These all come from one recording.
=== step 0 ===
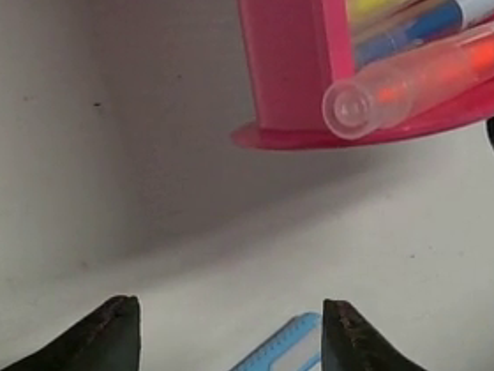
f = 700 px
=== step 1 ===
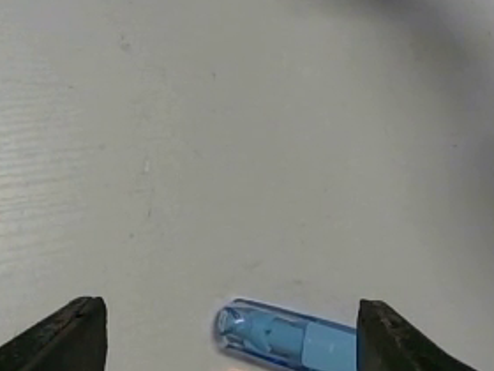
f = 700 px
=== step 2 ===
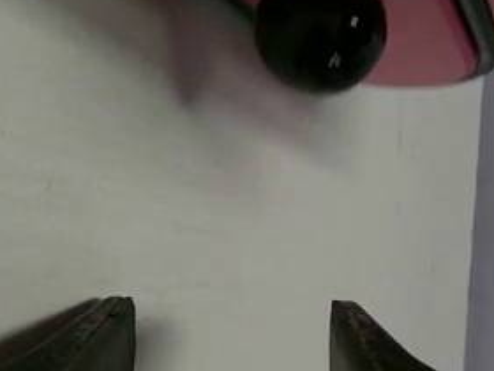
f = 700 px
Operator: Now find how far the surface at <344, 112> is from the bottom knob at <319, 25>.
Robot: 14.0cm
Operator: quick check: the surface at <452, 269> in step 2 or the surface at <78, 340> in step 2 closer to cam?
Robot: The surface at <78, 340> in step 2
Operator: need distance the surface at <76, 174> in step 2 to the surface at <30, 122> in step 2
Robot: 1.6cm
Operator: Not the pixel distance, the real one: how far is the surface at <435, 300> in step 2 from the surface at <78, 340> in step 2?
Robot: 39.7cm
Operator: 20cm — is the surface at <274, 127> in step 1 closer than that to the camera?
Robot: No
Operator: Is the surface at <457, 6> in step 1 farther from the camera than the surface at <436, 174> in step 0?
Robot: Yes
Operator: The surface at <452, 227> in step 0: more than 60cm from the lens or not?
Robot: No
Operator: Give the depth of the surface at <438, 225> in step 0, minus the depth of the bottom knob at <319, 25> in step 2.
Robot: 18.2cm
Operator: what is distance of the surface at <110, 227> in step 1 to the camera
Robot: 25.8cm
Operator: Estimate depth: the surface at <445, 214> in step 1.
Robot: 37.3cm
